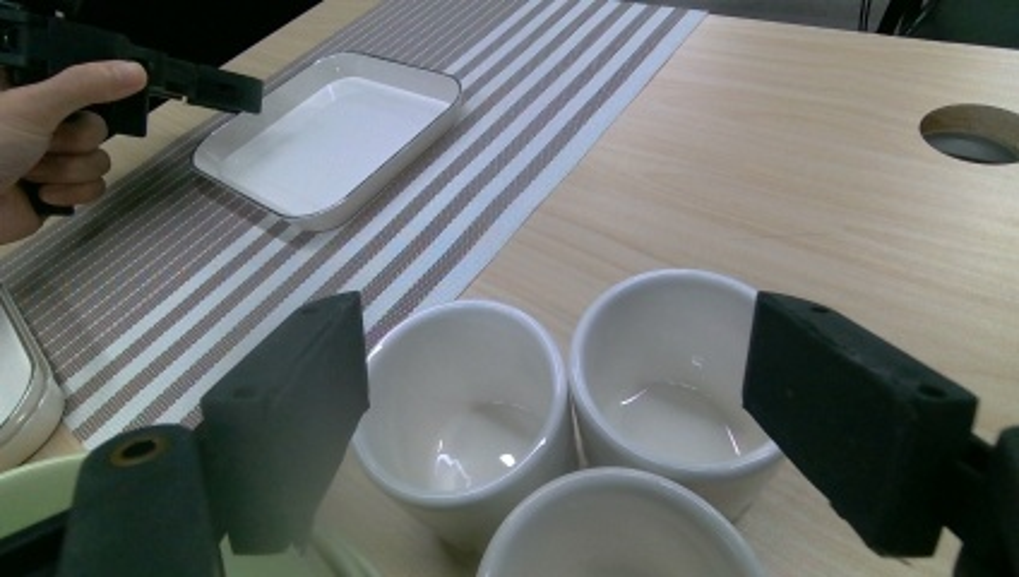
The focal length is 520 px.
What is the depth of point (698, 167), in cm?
28.3
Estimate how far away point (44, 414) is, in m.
0.239
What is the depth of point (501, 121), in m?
0.341
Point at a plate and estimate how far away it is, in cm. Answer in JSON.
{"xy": [308, 155], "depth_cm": 35.7}
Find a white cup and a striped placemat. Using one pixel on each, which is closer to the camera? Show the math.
White cup: at (465, 429), depth ≈ 21.1 cm
Striped placemat: at (155, 284), depth ≈ 30.2 cm
Depths: 21.1 < 30.2
Closer to the camera: white cup
